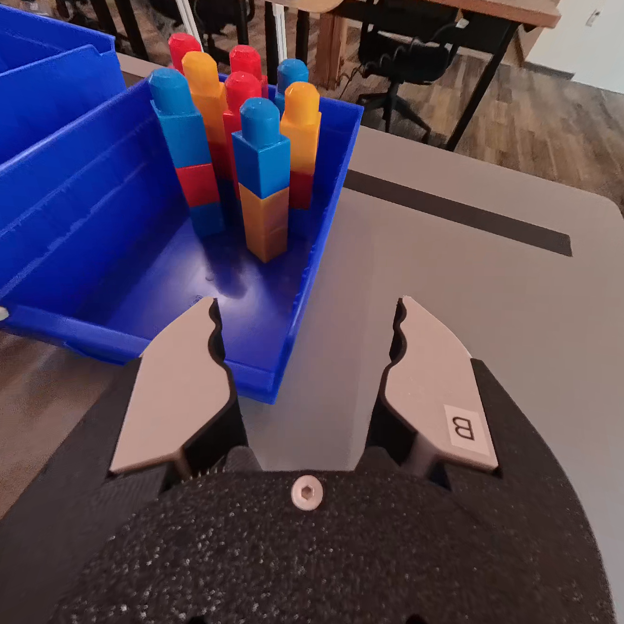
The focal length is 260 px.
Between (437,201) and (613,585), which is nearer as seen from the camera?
(613,585)

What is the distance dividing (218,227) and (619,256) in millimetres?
515

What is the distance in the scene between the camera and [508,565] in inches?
1.65

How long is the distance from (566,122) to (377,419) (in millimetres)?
3691

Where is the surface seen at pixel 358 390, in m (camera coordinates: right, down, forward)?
(0.039, 0.066, 0.220)

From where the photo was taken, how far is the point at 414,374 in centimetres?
8.1

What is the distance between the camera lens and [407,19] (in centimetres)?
113.7

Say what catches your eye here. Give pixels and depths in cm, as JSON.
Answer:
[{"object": "grey table", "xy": [456, 287], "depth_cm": 29.2}, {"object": "black tape strip", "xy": [466, 216], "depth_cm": 36.1}]

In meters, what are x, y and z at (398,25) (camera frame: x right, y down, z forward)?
(0.383, -1.268, 1.159)

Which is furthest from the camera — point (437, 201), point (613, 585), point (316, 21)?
point (316, 21)

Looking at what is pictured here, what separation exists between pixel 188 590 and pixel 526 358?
309 mm

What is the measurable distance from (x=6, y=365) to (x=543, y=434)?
0.430 m

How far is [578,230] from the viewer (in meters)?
0.371

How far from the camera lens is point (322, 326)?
249mm

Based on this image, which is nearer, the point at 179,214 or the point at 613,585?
the point at 613,585

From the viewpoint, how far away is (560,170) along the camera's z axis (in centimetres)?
190.5

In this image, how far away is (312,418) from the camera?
20.4cm

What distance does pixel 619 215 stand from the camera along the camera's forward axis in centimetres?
40.1
